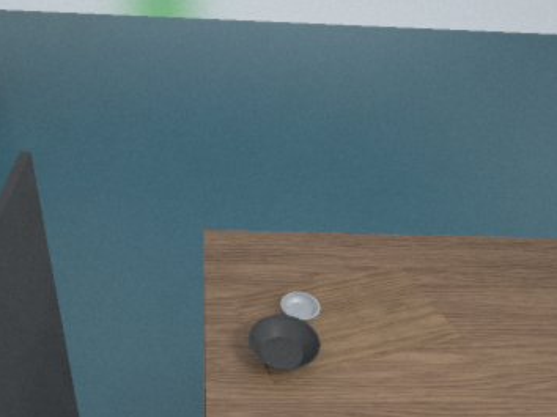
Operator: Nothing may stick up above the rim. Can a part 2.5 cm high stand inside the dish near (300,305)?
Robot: no
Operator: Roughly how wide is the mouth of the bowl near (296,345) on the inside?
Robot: 11.3 cm
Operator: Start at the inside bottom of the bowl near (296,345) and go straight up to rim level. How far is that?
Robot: 3.0 cm
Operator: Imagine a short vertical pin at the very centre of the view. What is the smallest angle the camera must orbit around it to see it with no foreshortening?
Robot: 34°
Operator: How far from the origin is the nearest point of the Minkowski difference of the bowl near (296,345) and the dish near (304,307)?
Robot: 2.2 cm
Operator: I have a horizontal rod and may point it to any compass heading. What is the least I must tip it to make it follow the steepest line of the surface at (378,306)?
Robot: 0°
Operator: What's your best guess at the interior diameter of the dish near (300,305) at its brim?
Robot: 6.2 cm
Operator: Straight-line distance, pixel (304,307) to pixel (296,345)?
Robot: 9.8 cm
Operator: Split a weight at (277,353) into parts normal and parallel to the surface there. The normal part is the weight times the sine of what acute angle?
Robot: 90°
